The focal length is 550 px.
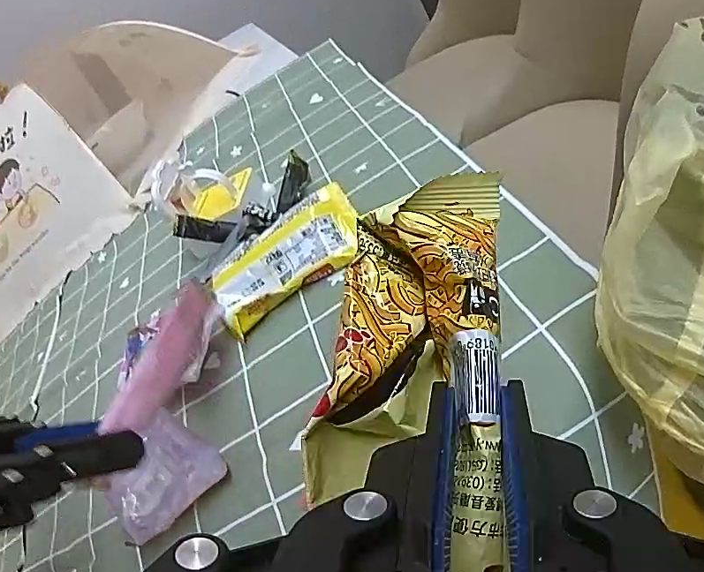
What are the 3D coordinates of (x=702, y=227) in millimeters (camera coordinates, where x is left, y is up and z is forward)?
(-119, 20, 159)

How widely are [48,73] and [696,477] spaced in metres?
1.011

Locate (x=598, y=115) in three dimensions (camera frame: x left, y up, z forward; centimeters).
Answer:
(-42.1, 30.1, 85.1)

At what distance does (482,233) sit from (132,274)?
1.454ft

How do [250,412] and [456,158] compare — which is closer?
[250,412]

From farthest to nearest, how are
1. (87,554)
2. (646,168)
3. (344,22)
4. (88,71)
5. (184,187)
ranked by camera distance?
(344,22), (88,71), (184,187), (87,554), (646,168)

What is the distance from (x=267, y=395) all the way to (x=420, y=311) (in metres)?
0.186

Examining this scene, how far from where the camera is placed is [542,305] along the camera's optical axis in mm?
239

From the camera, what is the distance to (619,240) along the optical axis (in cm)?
17.5

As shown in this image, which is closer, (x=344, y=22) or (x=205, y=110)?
(x=205, y=110)

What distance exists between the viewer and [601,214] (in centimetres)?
70.4

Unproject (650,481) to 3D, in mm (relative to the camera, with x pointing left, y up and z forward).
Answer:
(-108, -75, 173)

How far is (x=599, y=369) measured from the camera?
0.679ft

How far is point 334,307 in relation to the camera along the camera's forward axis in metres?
0.316

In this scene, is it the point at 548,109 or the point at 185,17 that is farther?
the point at 185,17

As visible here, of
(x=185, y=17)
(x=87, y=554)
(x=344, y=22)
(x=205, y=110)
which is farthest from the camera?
(x=344, y=22)

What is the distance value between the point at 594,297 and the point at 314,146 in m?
0.314

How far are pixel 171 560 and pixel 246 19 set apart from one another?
2.154 m

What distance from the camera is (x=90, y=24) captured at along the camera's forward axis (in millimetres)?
1729

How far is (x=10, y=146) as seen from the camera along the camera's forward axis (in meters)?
0.627

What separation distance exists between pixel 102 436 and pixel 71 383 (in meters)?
0.257

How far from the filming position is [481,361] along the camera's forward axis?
0.118 metres

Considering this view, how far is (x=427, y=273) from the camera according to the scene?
13.6 cm
